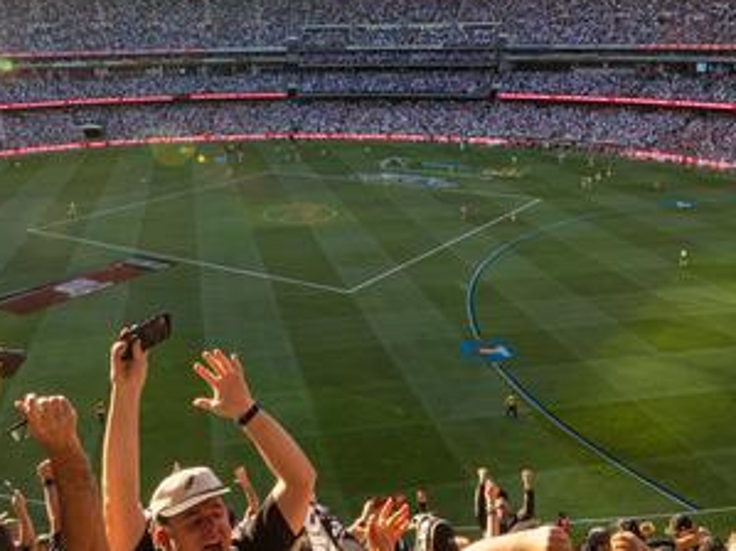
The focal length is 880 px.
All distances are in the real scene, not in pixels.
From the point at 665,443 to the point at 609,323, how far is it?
10623 mm

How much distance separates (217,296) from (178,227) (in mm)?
14227

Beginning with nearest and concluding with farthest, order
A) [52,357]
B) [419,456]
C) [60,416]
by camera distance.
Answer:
[60,416] → [419,456] → [52,357]

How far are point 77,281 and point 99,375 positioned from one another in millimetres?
12129

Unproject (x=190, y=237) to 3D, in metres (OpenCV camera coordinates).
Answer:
(-10.52, -2.22, 51.74)

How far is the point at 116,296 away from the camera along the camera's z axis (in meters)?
41.0

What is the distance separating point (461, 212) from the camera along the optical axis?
56.9 metres

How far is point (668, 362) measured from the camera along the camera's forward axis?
33.2 metres

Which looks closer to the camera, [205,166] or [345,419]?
[345,419]

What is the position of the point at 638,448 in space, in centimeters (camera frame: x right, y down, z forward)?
(820, 531, 2699)

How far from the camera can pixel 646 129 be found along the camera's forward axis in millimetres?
80885

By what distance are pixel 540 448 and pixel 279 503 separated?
22.9 m

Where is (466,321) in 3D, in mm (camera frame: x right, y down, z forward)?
(4183, 1997, 38062)

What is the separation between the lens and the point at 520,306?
39.9m

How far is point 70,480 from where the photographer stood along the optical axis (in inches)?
169

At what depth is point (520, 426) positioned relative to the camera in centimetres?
2847

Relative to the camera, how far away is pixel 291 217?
184 ft

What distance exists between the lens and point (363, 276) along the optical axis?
4420 cm

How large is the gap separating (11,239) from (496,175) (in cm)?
3622

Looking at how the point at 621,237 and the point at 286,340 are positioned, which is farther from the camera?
the point at 621,237

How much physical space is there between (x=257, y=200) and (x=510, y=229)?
18372 millimetres

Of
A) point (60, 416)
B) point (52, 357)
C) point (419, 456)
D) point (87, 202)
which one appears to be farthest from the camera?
point (87, 202)

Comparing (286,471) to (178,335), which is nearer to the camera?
(286,471)
